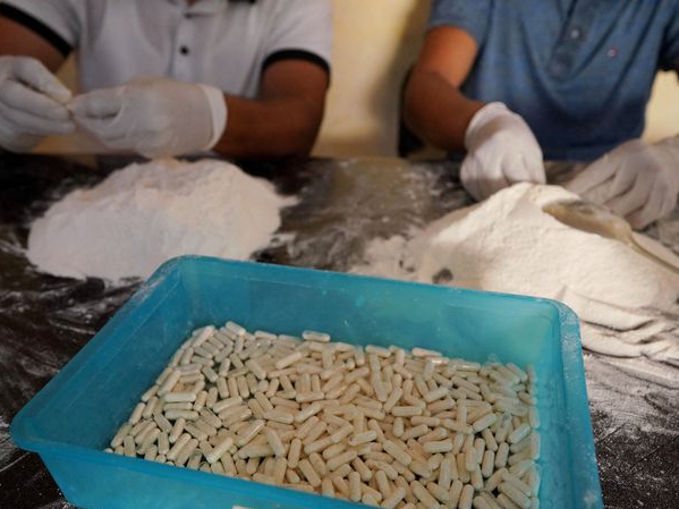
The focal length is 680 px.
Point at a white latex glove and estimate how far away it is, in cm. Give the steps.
Position in the image: (154, 117)
Edges: (73, 113), (226, 119)
Size in pixels = √((226 − 73)² + (119 − 113)²) = 153 px
Physical size ≈ 16.4 cm
Distance = focal length × physical size ÷ size in pixels = 680 × 16.4 ÷ 153 = 72.9 cm
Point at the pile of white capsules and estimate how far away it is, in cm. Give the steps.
Position in the image: (350, 424)
Edges: (146, 393), (537, 455)
Size in pixels = √((537 − 146)² + (455 − 393)²) = 396 px
Physical size ≈ 26.0 cm
Distance = focal length × physical size ÷ size in pixels = 680 × 26.0 ÷ 396 = 44.6 cm
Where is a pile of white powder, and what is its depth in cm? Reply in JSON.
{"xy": [532, 256], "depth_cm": 59.0}
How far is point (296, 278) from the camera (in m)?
0.497
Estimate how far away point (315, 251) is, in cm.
66.3
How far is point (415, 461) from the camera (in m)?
0.422
